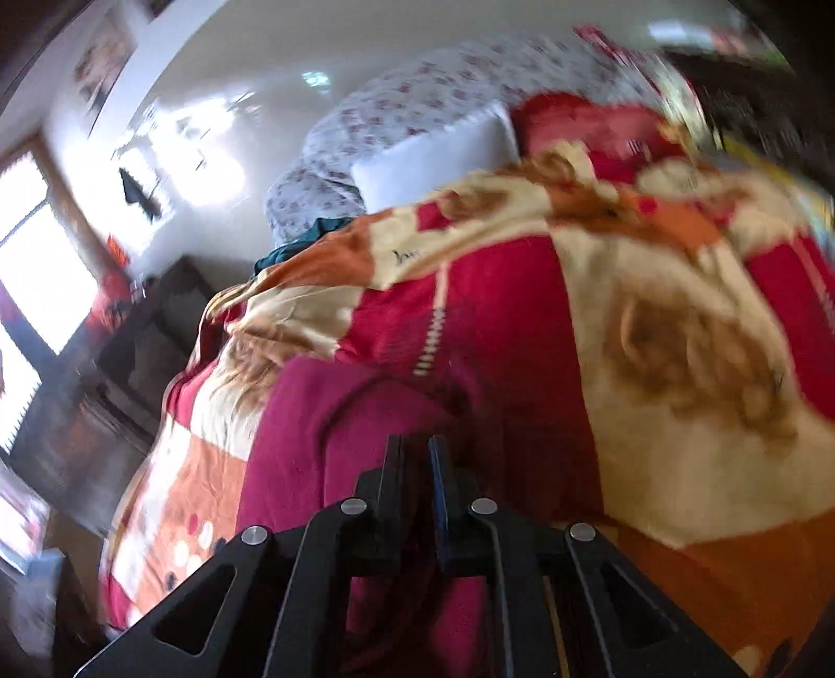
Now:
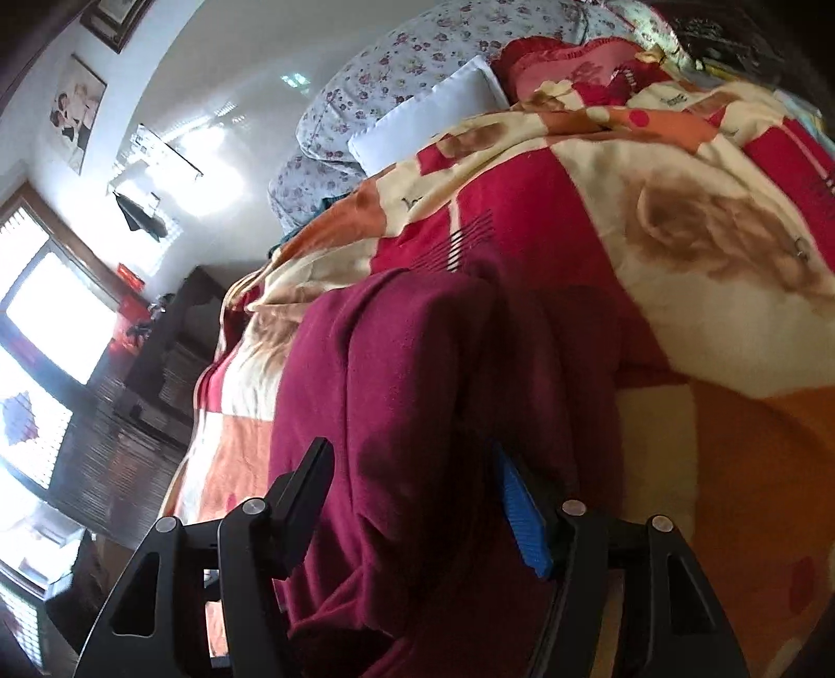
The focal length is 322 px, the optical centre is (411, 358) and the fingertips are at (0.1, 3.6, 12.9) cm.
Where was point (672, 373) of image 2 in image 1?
[605, 516]
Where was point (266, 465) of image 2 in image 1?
[231, 500]
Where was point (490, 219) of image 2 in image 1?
[475, 306]
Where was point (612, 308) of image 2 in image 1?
[569, 442]
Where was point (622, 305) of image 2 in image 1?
[581, 434]
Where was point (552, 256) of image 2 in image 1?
[527, 366]
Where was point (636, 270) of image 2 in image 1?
[603, 396]
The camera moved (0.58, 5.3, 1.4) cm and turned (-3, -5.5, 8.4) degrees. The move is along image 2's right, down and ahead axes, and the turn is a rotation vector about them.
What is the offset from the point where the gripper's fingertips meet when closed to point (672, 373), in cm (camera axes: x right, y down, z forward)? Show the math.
Match in image 1: (605, 516)
Lens distortion: too large to triangulate
Depth ~ 11.2 cm
Right of the camera ~ 12.1 cm
Down from the camera ~ 0.7 cm
Offset = (right, down, depth) - fingertips = (12.1, 0.7, 11.2) - (0.1, 3.6, 12.9) = (12.0, -2.9, -1.7) cm
Between the fingers? no
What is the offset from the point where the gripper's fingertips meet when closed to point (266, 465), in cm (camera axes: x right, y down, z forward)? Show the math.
Match in image 1: (231, 500)
Lens distortion: too large to triangulate
Depth ~ 31.6 cm
Right of the camera ~ -16.1 cm
Down from the camera ~ 11.9 cm
Offset = (right, down, depth) - fingertips = (-16.1, 11.9, 31.6) - (0.1, 3.6, 12.9) = (-16.2, 8.3, 18.7) cm
Between the fingers? no
